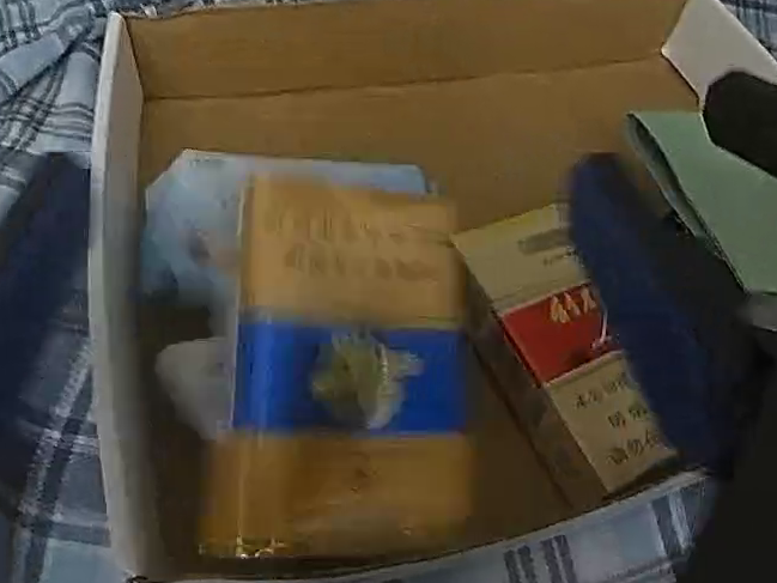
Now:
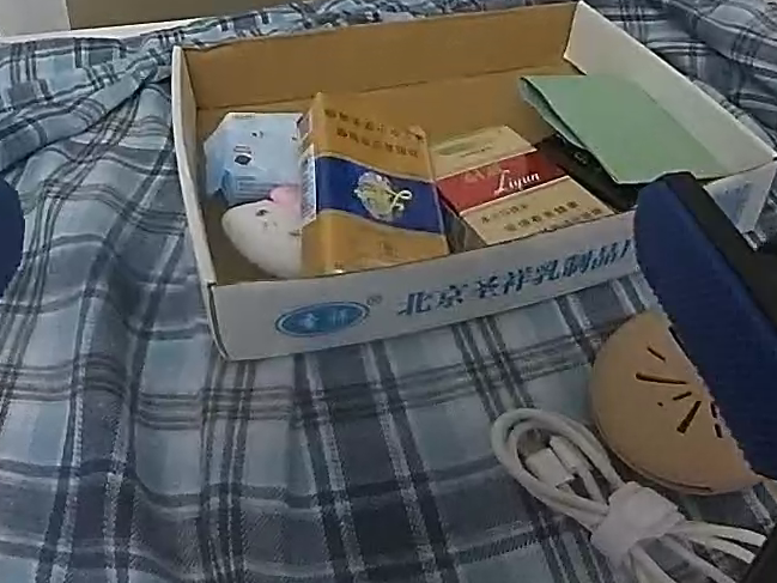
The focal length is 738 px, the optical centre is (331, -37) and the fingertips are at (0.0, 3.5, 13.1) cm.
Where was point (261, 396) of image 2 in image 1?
out of view
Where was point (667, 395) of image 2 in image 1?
out of view
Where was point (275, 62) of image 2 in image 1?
[263, 43]
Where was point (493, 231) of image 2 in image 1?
[592, 424]
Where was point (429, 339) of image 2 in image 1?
[468, 574]
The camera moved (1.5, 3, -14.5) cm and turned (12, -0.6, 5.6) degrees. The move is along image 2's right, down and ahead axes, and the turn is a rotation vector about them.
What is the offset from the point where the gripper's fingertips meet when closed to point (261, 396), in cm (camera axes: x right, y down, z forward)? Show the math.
Same point in image 1: out of view, so can't triangulate
Depth by eye ≈ 21.4 cm
Right of the camera ≈ -2.3 cm
Down from the camera ≈ 14.4 cm
Offset = (right, down, depth) − fingertips = (-2.3, 14.4, 21.4) − (0.0, 3.5, 13.1) = (-2.3, 10.9, 8.3) cm
Between the fingers? no
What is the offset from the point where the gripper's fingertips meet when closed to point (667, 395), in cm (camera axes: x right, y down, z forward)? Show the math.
Same point in image 1: out of view, so can't triangulate
Depth by eye ≈ 19.0 cm
Right of the camera ≈ 10.8 cm
Down from the camera ≈ 14.0 cm
Offset = (right, down, depth) − fingertips = (10.8, 14.0, 19.0) − (0.0, 3.5, 13.1) = (10.8, 10.5, 5.9) cm
Between the fingers? no
